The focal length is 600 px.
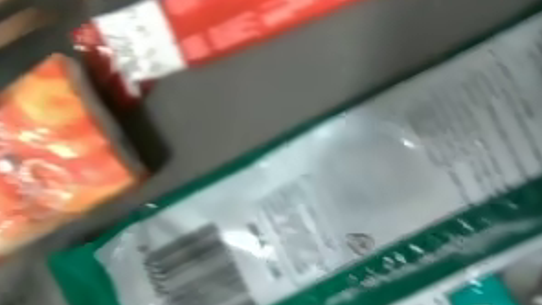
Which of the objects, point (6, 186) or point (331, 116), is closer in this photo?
point (6, 186)

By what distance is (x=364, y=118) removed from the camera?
217 millimetres

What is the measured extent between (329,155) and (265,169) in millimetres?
24

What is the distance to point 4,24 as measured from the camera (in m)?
0.205

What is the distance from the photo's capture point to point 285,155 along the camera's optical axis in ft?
0.721

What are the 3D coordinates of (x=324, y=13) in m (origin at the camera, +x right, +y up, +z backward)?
(0.020, 0.051, -0.227)

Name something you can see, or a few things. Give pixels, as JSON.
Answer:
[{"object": "green-edged clear plastic packet", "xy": [441, 248]}]

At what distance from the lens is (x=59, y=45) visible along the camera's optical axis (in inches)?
8.78

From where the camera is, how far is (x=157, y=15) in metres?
0.219

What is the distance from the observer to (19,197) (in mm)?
201

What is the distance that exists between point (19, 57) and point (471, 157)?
0.167 m

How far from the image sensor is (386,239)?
21.3 cm

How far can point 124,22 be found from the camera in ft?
0.724

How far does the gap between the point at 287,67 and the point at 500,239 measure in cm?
9.9

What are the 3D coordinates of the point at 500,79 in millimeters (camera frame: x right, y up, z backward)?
(79, 25, -211)
